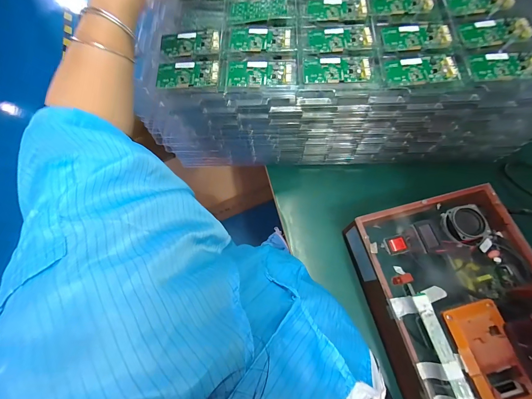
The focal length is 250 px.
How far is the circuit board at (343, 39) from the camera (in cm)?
38.5
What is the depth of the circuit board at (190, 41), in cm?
39.5
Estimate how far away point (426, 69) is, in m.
0.35
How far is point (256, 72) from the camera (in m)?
0.37
